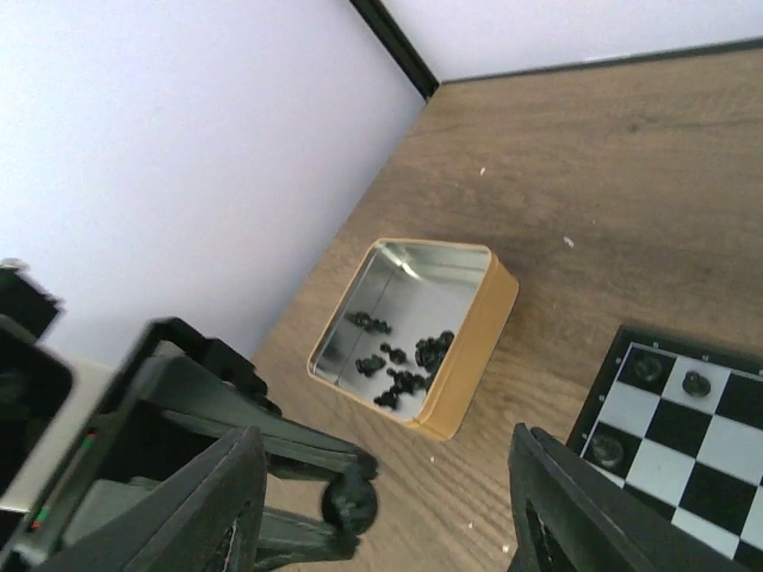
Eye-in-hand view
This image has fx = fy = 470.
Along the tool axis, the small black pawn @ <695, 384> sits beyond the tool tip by 17.3cm.
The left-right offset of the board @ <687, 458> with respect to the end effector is 19.2cm right.
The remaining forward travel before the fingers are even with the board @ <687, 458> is 14.9cm.
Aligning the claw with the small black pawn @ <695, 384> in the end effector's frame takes 20.0cm right and 11.2cm down.
